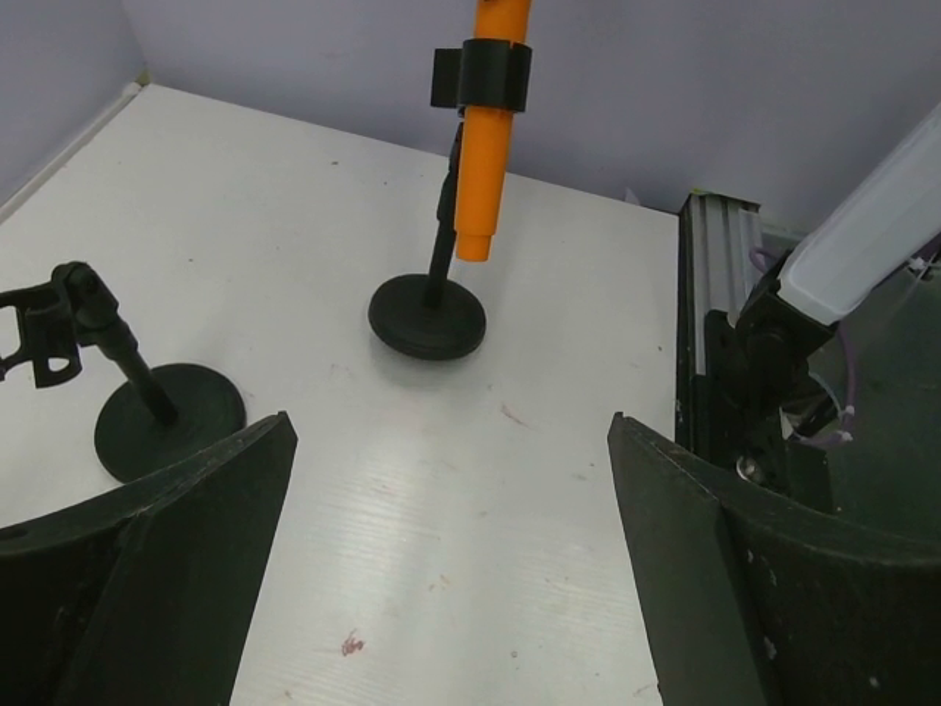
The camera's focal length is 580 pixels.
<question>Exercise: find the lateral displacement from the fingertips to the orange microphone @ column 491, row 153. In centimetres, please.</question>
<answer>It's 1.8 centimetres to the right.</answer>
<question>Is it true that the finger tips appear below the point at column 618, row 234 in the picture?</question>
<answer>Yes.</answer>
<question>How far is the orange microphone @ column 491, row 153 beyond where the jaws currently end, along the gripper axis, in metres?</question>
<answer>About 0.268 metres.</answer>
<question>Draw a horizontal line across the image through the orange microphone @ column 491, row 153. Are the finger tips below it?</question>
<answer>Yes.</answer>
